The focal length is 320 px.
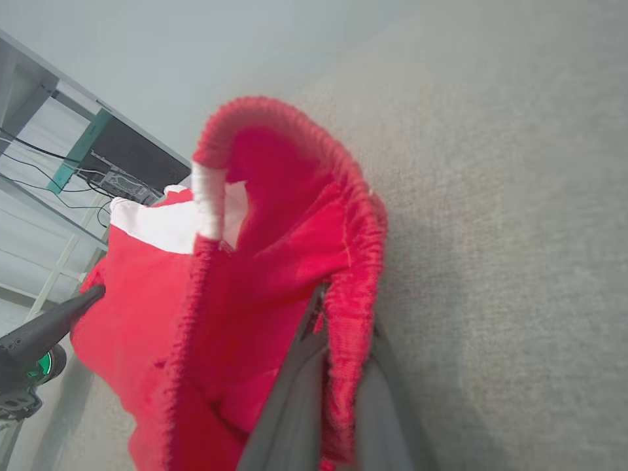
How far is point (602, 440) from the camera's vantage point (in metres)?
0.06

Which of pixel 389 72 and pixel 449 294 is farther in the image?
pixel 389 72

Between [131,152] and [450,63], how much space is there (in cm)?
130.7

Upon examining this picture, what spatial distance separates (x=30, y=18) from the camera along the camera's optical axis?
0.60 metres

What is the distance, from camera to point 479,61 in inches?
5.79

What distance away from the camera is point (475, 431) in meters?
0.07

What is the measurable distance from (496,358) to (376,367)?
36 mm

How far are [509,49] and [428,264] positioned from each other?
0.10 meters

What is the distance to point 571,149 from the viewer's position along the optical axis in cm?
9.4

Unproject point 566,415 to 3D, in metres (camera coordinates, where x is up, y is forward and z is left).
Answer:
(-0.040, 0.064, -0.056)

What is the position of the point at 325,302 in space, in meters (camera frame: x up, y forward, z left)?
(-0.019, 0.091, -0.003)

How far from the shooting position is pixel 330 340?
0.258 feet

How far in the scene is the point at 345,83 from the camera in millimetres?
244

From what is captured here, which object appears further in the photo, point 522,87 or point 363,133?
point 363,133

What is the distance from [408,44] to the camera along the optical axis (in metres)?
0.20

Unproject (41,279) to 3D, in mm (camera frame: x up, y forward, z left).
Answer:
(-220, 1645, 1346)

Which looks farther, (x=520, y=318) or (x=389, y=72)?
(x=389, y=72)

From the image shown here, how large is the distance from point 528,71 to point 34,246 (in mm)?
2087

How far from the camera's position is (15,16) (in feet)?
1.96

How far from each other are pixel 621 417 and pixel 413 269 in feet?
0.21

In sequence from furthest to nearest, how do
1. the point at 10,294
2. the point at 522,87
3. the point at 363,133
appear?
the point at 10,294 → the point at 363,133 → the point at 522,87

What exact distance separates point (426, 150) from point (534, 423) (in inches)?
4.20

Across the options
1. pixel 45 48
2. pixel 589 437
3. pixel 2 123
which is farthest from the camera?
pixel 2 123
